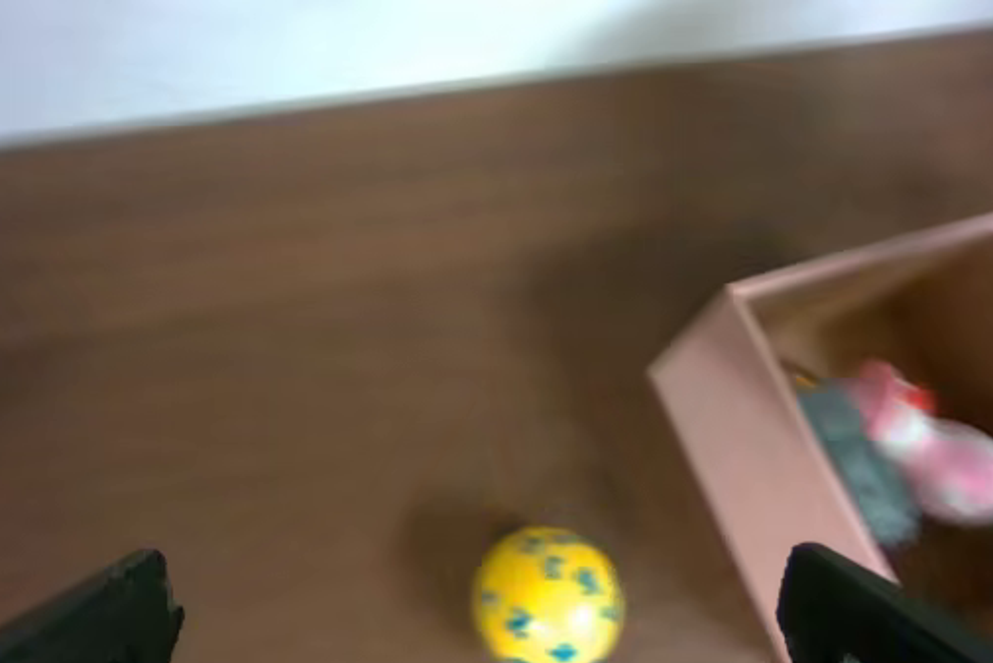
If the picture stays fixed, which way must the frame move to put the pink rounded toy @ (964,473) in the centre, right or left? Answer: right
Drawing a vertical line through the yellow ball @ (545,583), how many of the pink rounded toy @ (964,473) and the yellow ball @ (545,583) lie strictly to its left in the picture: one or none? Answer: none
